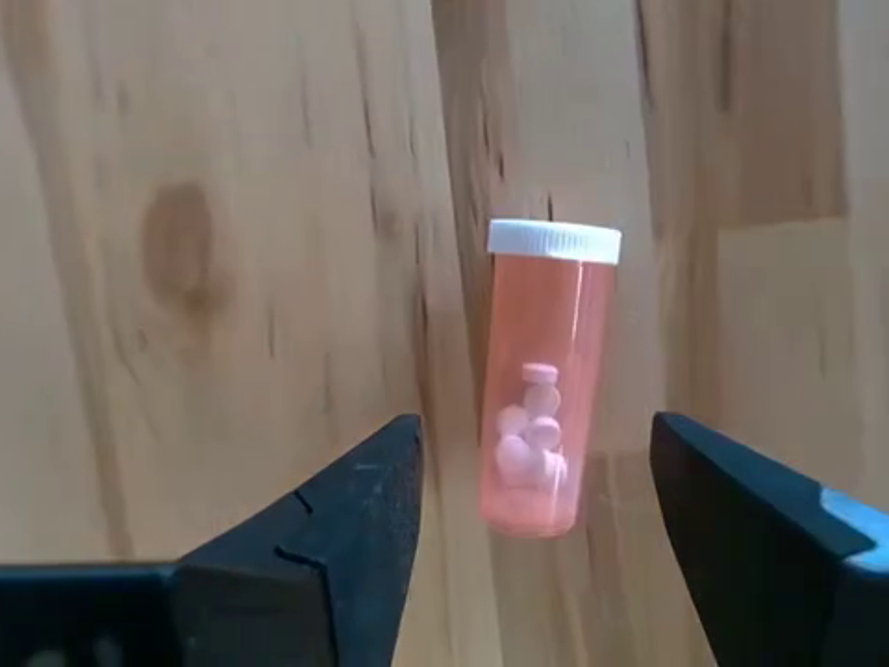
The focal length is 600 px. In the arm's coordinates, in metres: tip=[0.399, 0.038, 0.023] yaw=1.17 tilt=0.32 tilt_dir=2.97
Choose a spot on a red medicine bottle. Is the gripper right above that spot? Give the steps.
Red medicine bottle: pixel (538, 377)
Going straight down, the gripper lands at: (546, 413)
Offset right in the image ≈ -0.002 m
Offset up in the image ≈ 0.008 m
Image right, in the arm's axes = (cos(yaw), sin(yaw)) = (cos(1.17), sin(1.17)) = (0.390, 0.921)
Image up, in the arm's axes = (-sin(yaw), cos(yaw)) = (-0.921, 0.390)
Move = offset right × image right + offset up × image up = -0.002 × (0.390, 0.921) + 0.008 × (-0.921, 0.390) = (-0.008, 0.001) m
New position = tip + move = (0.399, 0.038) + (-0.008, 0.001) = (0.391, 0.039) m
Distance to move = √((-0.008)² + 0.001²) = 0.008 m
Lined up (within 0.02 m)? 0.008 < 0.02, so yes
